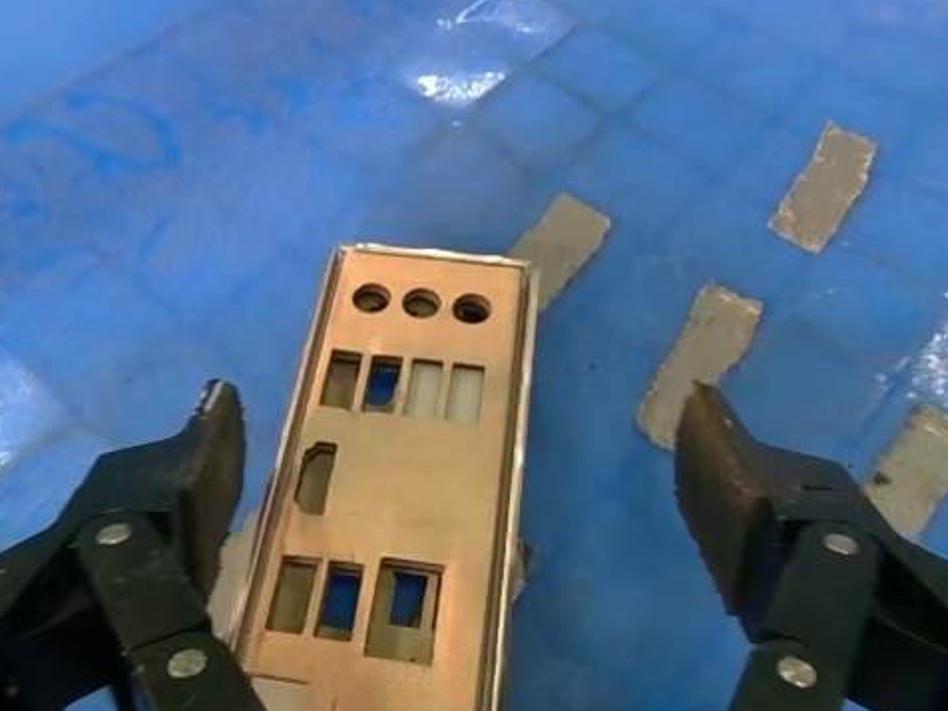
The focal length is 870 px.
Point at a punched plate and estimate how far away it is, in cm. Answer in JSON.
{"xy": [379, 590], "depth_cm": 16.7}
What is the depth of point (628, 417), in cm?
20.5
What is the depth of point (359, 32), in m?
0.29
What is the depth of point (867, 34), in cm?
27.8
